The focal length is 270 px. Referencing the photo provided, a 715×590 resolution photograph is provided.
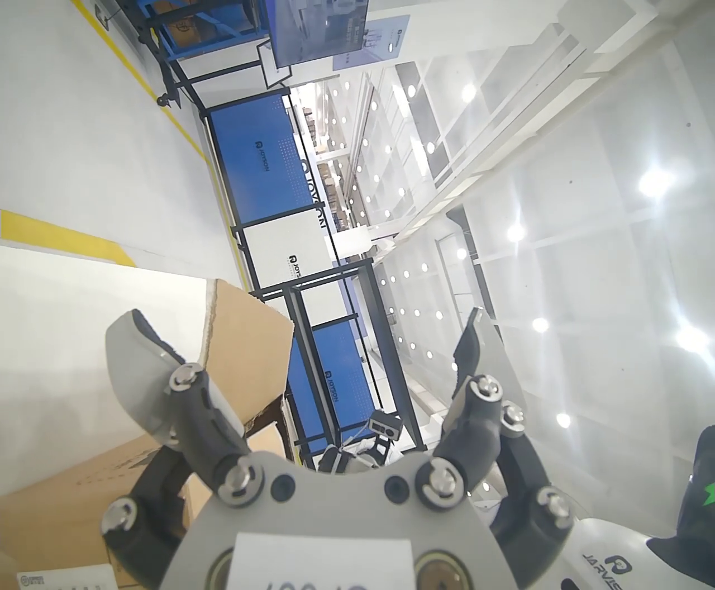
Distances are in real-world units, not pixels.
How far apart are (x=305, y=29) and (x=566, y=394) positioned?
561.8 cm

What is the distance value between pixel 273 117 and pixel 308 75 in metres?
0.62

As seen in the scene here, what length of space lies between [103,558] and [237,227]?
10.986 feet

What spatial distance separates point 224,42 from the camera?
2.18 metres

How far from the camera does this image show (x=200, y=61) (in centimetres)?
249.1

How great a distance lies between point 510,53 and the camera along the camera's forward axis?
381.7cm

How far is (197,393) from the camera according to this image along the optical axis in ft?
0.25

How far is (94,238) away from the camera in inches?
41.99

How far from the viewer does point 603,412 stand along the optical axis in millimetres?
3538

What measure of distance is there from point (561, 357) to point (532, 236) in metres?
2.10

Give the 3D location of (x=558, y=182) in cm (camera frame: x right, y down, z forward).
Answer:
(352.3, -190.9, 414.6)

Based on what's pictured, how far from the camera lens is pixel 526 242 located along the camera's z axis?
15.346ft

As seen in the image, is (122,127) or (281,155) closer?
(122,127)

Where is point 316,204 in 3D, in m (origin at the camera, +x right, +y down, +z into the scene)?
(-0.310, -1.163, 3.262)

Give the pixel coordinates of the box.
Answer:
(56, 503)

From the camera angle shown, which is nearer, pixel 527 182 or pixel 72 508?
pixel 72 508

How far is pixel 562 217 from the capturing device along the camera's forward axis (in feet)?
13.58

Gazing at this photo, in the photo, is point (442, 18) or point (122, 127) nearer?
point (122, 127)
